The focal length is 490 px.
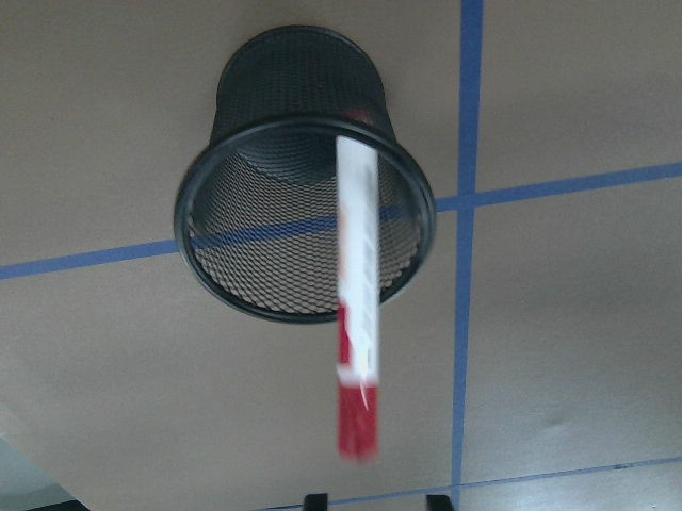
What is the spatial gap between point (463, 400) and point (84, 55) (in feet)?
1.204

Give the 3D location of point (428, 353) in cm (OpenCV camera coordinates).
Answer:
(6.8, 7.4, 38.0)

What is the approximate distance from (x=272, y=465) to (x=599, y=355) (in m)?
0.308

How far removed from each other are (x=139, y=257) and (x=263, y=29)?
0.157m

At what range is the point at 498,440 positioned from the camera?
1.544 ft

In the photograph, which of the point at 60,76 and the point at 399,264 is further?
the point at 60,76

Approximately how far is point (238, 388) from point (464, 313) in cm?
18.5

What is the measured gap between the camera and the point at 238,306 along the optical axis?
0.624 feet

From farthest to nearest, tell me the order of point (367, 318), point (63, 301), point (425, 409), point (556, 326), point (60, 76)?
point (425, 409) → point (556, 326) → point (63, 301) → point (60, 76) → point (367, 318)

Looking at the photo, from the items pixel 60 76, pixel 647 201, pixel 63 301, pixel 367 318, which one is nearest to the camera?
pixel 367 318

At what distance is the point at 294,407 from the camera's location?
41.4 centimetres

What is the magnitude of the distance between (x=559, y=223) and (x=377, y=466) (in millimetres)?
313

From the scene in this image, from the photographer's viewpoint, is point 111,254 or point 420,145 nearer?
point 420,145

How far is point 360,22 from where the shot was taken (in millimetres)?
223

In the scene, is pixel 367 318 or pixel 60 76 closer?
pixel 367 318

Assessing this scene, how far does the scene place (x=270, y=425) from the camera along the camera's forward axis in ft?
1.408

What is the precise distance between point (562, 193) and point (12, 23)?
0.952 feet

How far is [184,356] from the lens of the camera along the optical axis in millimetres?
363

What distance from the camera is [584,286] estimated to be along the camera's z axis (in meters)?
0.341

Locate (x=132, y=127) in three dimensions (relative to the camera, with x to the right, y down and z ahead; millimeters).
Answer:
(-105, -66, 248)

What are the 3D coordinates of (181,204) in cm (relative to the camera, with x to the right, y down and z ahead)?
(-5.2, -1.7, 16.2)

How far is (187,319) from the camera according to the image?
1.113ft

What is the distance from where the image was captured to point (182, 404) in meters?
0.402
